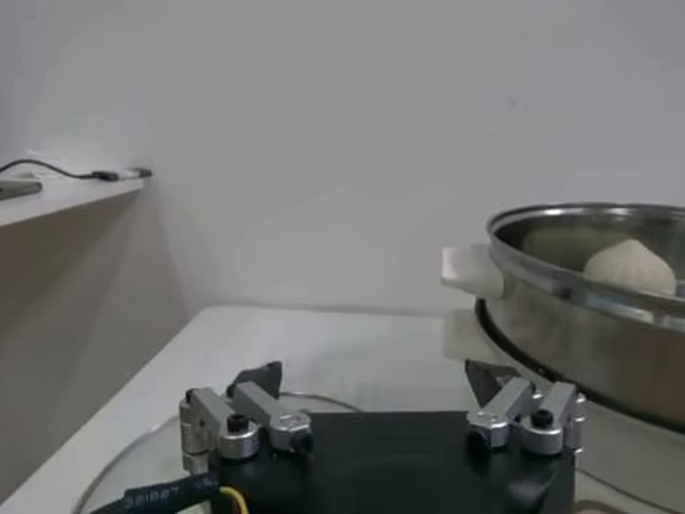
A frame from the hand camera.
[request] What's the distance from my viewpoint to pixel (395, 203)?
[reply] 68.7 cm
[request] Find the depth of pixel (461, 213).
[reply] 67.7 cm
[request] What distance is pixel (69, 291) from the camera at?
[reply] 81.0 cm
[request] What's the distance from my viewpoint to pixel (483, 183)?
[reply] 66.0 cm
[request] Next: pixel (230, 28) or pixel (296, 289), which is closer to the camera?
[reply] pixel (230, 28)
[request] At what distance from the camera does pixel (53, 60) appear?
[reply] 69.8 cm
